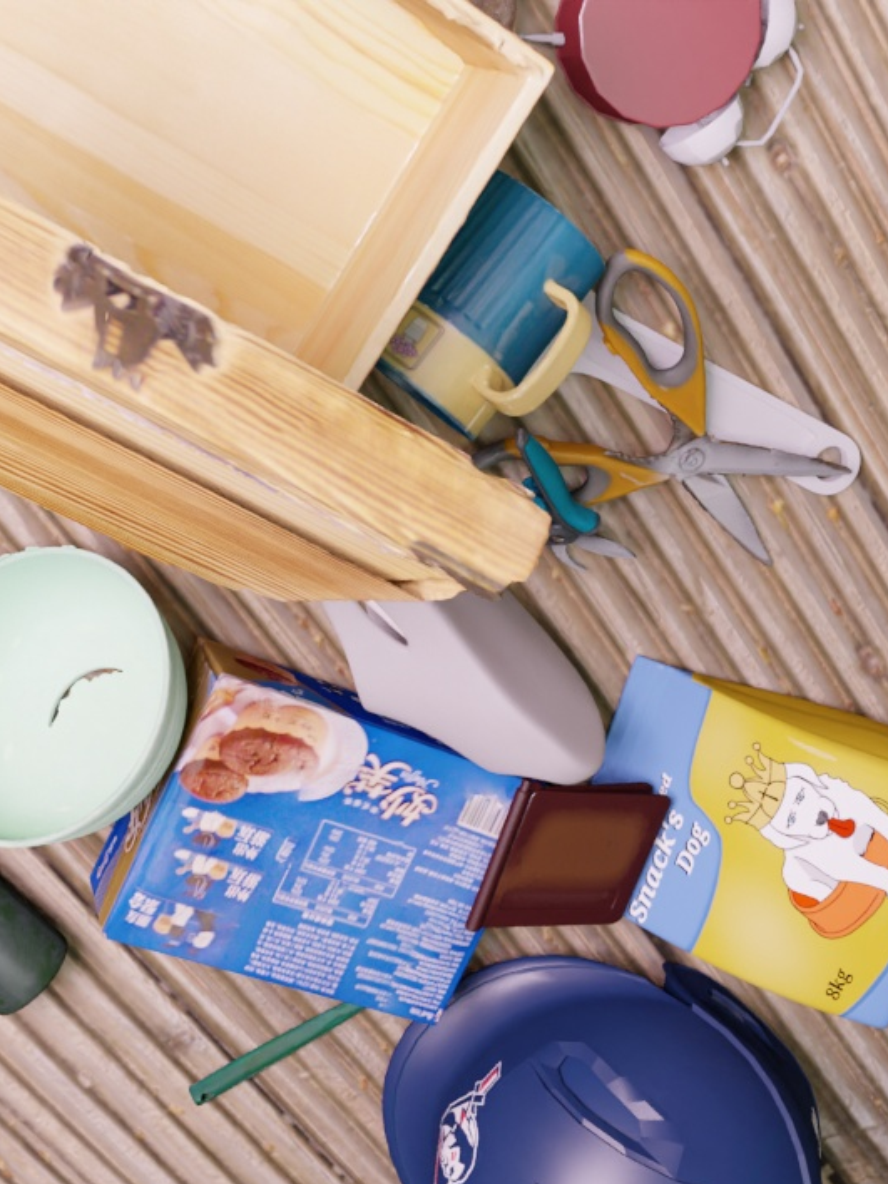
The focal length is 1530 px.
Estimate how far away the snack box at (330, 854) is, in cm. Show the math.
Edges: (116, 821), (477, 946)
True size ≈ 20.8 cm
Size in pixels = √((477 - 116)² + (946 - 821)²) = 382 px
Depth = focal length × true size / size in pixels = 1530 × 20.8 / 382 = 83.3 cm
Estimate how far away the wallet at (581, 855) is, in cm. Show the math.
Edges: (468, 927), (668, 799)
True size ≈ 13.2 cm
Size in pixels = √((668 - 468)² + (927 - 799)²) = 237 px
Depth = focal length × true size / size in pixels = 1530 × 13.2 / 237 = 85.2 cm
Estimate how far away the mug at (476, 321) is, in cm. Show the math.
Edges: (566, 217), (440, 419)
True size ≈ 11.3 cm
Size in pixels = √((566 - 440)² + (419 - 217)²) = 238 px
Depth = focal length × true size / size in pixels = 1530 × 11.3 / 238 = 72.6 cm
